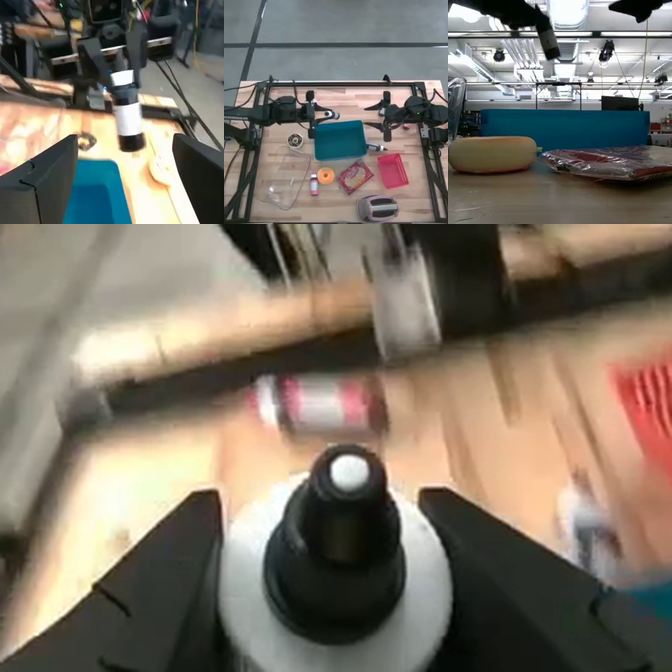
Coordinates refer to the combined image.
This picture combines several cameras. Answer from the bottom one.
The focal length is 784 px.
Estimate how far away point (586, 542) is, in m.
0.40
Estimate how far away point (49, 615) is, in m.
0.54
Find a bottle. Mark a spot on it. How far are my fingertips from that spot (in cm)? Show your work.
Where the fingertips would meet: at (330, 519), depth ≈ 11.0 cm
Bottle: at (338, 581), depth ≈ 7.6 cm
Ahead = object depth − fingertip depth = 7.6 − 11.0 = -3.4 cm
Right of the fingertips ≈ -0.2 cm
Down from the fingertips ≈ 0.0 cm
Straight-line distance = √(ahead² + right² + down²) = √((-3.4)² + (-0.2)² + 0.0²) = 3.4 cm
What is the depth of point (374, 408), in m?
0.56
